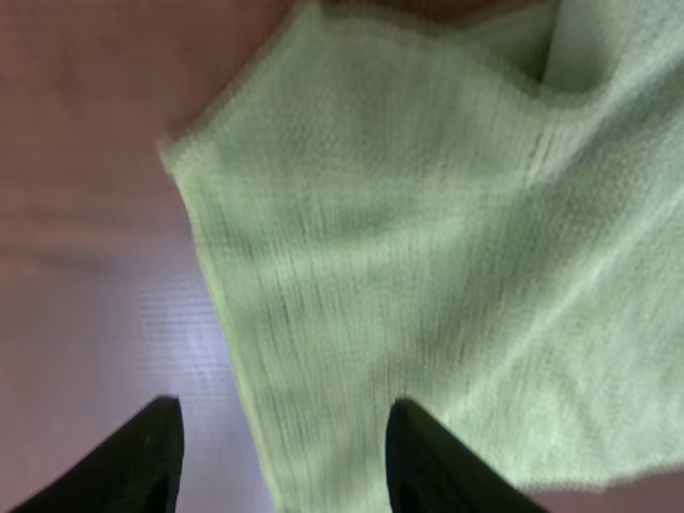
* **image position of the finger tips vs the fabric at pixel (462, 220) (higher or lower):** Lower.
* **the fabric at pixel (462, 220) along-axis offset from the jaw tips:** 10 cm.
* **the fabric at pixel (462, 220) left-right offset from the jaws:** Right by 7 cm.
